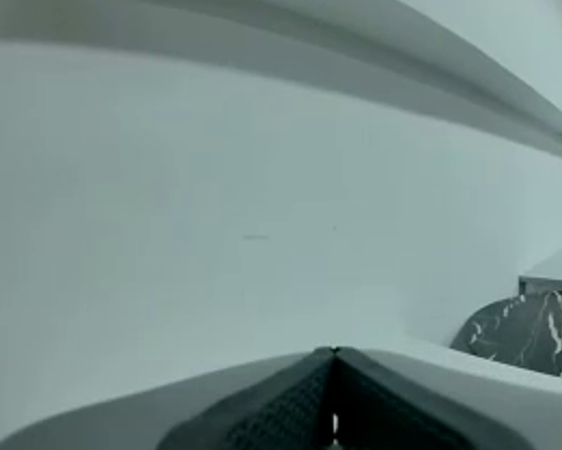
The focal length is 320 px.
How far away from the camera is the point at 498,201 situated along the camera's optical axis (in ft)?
3.298

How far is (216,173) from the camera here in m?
0.507

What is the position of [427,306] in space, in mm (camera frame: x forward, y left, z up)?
(805, -383, -226)

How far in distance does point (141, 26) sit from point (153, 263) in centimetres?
35.4

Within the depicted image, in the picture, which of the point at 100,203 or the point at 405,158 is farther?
the point at 405,158

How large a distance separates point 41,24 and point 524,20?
4.682 ft

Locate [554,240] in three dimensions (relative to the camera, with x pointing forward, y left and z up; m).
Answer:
(1.421, -1.486, -0.120)

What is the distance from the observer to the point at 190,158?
19.09 inches

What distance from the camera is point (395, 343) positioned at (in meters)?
0.735

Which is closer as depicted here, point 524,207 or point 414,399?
point 414,399

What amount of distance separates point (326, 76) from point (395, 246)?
0.413m

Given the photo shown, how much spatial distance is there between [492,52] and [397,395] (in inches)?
37.45

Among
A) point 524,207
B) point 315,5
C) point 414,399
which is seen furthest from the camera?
point 524,207

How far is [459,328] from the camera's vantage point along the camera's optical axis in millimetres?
903

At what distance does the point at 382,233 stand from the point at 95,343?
1.890 feet

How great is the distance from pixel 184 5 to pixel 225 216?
0.351m

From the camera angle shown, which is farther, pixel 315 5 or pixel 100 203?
pixel 315 5

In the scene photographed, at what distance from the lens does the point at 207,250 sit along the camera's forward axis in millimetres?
509

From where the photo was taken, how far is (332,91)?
608mm

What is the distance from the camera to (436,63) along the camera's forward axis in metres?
0.747

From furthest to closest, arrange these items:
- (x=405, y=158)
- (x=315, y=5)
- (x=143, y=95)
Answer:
(x=405, y=158) → (x=315, y=5) → (x=143, y=95)

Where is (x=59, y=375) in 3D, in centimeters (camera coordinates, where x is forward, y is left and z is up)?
(40.6, 31.3, -21.5)

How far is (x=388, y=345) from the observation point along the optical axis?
0.723m
